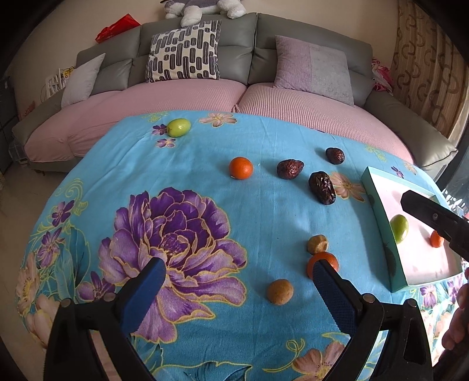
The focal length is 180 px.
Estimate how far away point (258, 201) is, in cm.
23.8
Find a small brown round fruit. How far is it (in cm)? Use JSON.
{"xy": [280, 289], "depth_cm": 14.9}
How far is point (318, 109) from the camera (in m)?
0.506
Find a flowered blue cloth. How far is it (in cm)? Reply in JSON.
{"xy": [147, 193], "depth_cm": 22.9}
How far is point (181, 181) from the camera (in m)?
0.253
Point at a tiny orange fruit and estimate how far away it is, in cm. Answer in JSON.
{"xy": [241, 168], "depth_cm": 25.3}
